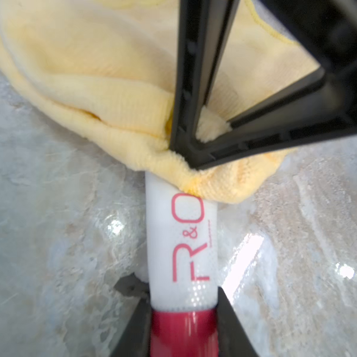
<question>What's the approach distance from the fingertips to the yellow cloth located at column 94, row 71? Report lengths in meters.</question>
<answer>about 0.041 meters</answer>
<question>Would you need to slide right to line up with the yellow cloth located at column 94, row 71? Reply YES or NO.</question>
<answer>NO</answer>
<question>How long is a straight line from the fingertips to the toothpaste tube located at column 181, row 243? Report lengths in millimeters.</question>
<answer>about 31 millimeters</answer>
